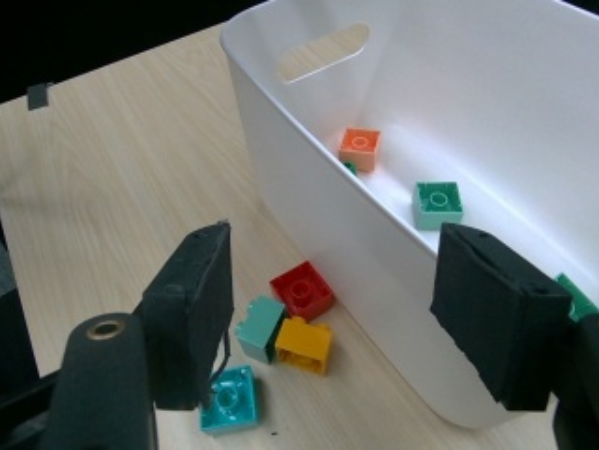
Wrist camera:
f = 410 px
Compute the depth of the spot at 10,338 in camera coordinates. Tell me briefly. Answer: The spot at 10,338 is at a depth of 36.6 cm.
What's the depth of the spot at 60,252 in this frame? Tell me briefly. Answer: In camera coordinates, the spot at 60,252 has a depth of 33.0 cm.
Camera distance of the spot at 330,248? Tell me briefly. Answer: The depth of the spot at 330,248 is 23.2 cm.
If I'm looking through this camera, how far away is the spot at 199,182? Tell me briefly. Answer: The distance between the lens and the spot at 199,182 is 36.8 cm.
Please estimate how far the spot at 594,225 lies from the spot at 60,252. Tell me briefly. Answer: distance from the spot at 594,225 to the spot at 60,252 is roughly 39.8 cm
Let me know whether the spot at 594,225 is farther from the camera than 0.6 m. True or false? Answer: false
